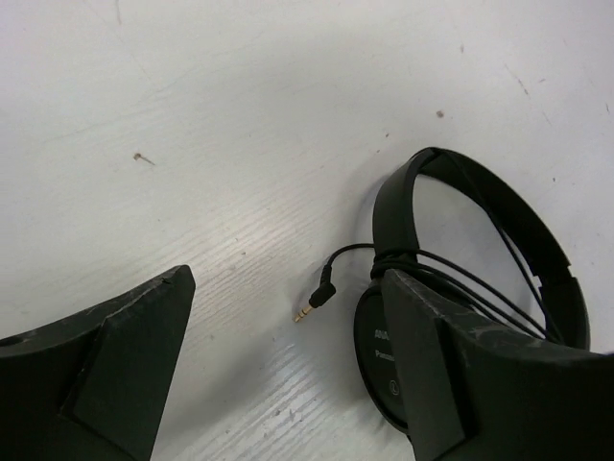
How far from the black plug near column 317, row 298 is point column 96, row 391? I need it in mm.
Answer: Approximately 122 millimetres.
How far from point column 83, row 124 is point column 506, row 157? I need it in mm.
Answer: Approximately 288 millimetres.
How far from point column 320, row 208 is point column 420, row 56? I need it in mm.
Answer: Approximately 156 millimetres.
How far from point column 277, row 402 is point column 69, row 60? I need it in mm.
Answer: Approximately 192 millimetres.
